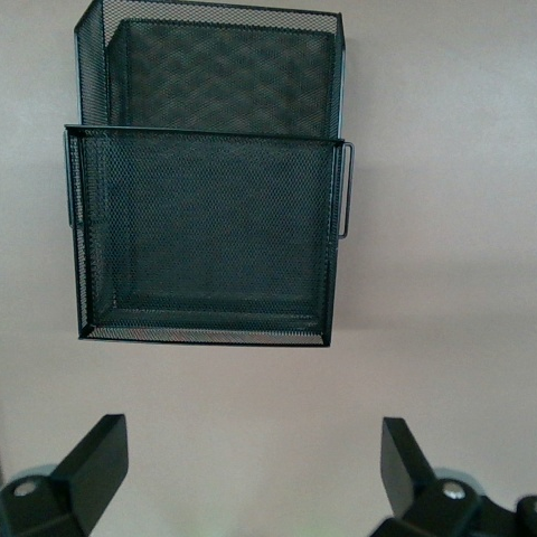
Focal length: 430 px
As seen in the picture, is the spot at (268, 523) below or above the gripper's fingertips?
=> The spot at (268, 523) appears below the gripper's fingertips in the picture.
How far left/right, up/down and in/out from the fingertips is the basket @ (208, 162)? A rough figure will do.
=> Seen from the gripper's frame, the fingertips reach the basket @ (208, 162) by moving 7 cm left, 14 cm up and 34 cm forward.
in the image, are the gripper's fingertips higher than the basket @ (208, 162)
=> No.
